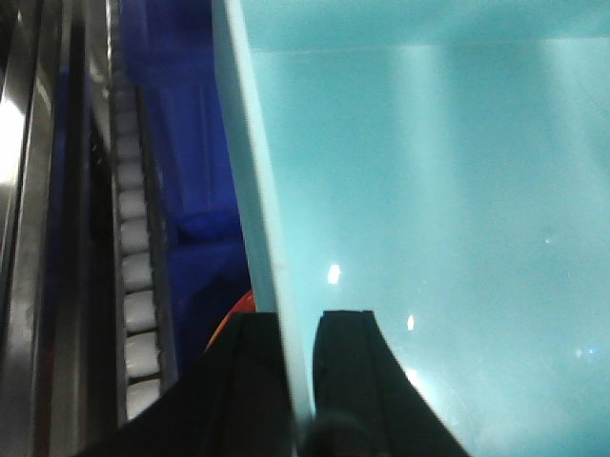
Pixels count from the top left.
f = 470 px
pixel (34, 156) camera range - 42.4 cm
nearer the camera, pixel (545, 40) or pixel (415, 294) - pixel (415, 294)
the pale turquoise rectangular plastic bin seen at (448, 239) z distance from camera - 21.9 cm
pixel (371, 209) distance to camera - 21.5 cm
